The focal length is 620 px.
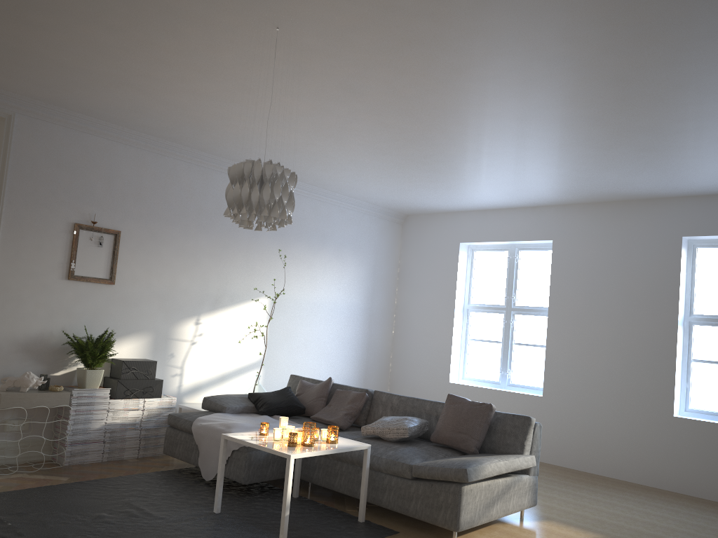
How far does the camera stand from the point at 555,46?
3.17 meters

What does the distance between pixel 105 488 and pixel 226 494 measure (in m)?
0.82

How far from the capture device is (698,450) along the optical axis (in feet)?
18.6

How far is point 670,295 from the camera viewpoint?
19.6 ft

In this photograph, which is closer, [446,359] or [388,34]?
[388,34]

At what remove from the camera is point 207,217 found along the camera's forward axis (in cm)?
604

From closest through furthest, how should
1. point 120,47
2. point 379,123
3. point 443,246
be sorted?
point 120,47 < point 379,123 < point 443,246

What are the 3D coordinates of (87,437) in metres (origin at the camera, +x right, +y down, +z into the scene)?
(-2.15, 1.26, 4.94)

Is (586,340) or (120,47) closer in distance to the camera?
(120,47)

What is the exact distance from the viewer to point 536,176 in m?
5.73

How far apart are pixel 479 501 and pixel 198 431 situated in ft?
7.14

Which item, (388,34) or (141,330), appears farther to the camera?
(141,330)

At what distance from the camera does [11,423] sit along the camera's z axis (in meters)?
4.73

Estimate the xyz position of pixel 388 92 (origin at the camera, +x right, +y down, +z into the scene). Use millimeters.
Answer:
(187, -1199, 3988)

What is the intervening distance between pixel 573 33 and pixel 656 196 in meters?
3.58

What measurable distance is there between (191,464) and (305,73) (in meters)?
3.31

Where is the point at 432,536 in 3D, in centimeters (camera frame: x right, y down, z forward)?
(47, 163, 392)

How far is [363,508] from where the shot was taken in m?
4.07

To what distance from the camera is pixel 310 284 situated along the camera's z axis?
7.07 m

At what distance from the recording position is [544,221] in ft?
22.8

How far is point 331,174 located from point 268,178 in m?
3.37

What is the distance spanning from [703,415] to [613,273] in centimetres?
157

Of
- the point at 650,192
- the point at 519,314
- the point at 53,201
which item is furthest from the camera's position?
the point at 519,314
